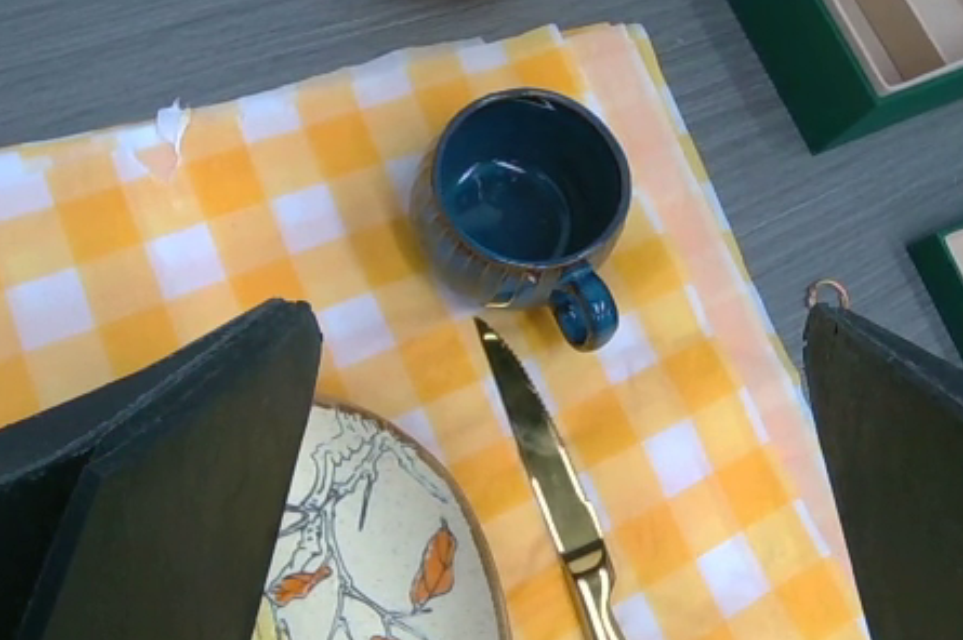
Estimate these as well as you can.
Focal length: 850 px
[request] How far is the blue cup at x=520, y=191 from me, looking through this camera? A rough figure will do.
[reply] 15 in
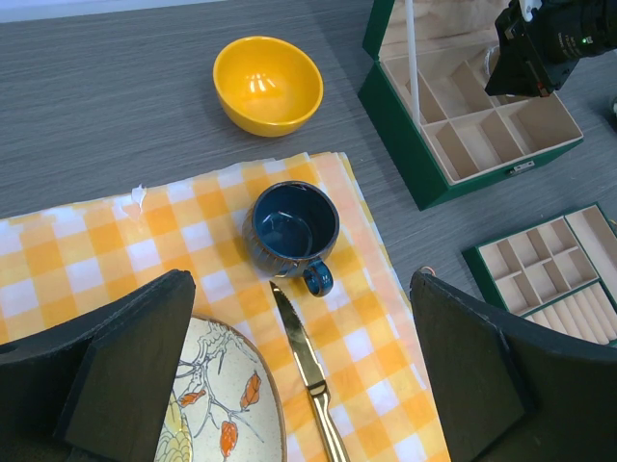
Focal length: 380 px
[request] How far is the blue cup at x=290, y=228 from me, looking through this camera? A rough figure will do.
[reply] 15 in
